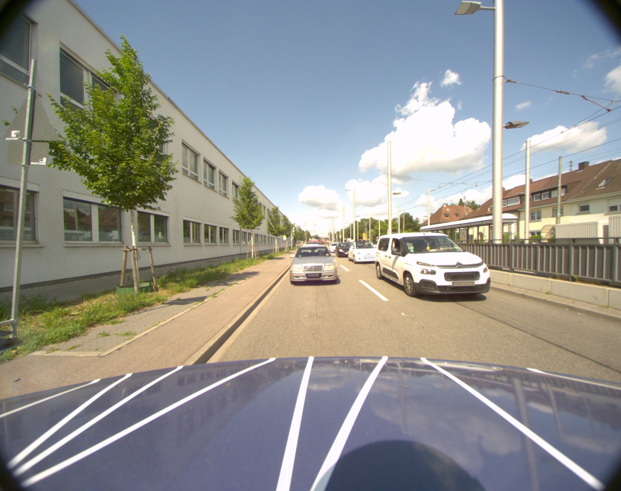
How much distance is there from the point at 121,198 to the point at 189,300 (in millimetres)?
3465

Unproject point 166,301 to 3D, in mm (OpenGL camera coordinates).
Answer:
(-3798, -1397, -5685)

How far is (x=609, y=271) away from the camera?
13.6 feet

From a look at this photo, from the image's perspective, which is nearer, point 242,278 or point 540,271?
point 540,271

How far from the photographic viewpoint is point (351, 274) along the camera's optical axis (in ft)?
35.1

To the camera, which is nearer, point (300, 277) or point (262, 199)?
point (300, 277)

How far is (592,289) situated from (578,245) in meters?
0.93

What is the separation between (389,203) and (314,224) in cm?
3520

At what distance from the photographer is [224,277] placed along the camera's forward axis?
9.23 meters

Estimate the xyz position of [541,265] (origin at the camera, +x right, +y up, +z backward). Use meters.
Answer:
(5.70, -0.43, -5.41)

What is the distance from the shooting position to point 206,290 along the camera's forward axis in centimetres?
712

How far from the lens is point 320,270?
23.4 feet

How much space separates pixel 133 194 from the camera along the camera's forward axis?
4999 mm

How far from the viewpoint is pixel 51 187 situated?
7050 mm

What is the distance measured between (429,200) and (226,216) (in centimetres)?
2670

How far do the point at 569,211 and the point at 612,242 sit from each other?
34.8 meters

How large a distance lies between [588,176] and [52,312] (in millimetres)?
47240

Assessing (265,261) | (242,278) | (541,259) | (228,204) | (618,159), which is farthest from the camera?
(618,159)

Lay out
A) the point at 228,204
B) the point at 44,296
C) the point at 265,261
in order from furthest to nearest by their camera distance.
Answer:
the point at 228,204, the point at 265,261, the point at 44,296

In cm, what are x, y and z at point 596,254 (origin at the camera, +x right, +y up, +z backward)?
(570, -13, -436)

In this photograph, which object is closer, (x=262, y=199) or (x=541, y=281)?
(x=541, y=281)

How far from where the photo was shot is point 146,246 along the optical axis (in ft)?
36.7

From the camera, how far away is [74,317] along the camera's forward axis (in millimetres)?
4469
